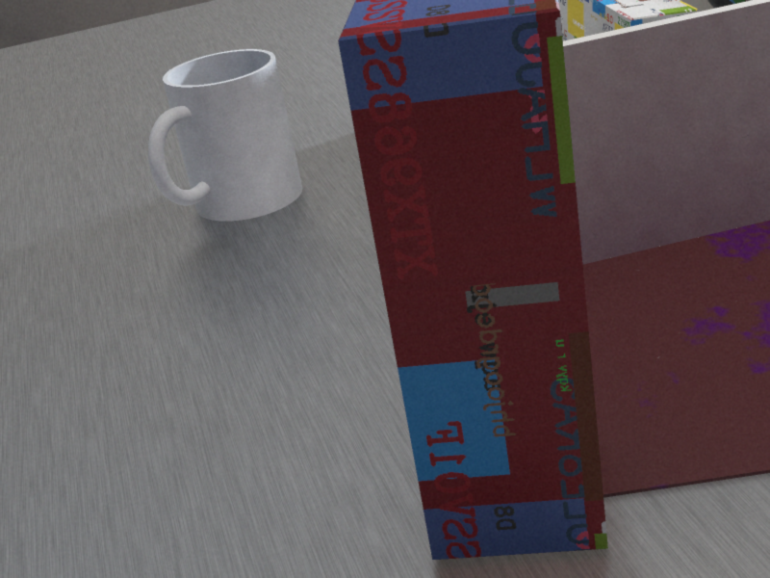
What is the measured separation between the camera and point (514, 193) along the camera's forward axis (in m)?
0.35

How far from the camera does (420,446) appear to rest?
39.9 cm

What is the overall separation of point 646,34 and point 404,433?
0.23 meters

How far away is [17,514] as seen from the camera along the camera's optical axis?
1.622 feet

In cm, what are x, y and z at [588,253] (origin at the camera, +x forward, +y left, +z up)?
(60.9, -10.8, 1.9)

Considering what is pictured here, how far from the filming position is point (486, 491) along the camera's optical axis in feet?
1.33

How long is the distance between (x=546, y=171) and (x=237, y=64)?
46.0 cm

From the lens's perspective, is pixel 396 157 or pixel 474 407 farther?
pixel 474 407

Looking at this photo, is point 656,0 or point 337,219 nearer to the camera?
point 656,0

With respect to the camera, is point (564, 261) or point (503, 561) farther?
point (503, 561)

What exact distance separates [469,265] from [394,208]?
0.03m

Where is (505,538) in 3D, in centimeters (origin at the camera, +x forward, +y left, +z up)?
(41.6, -4.4, -9.1)

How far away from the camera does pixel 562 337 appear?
37.4cm

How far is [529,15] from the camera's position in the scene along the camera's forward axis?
1.065 feet

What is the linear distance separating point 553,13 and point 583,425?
0.14 metres

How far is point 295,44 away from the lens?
1.11 meters

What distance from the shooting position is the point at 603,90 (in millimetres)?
570
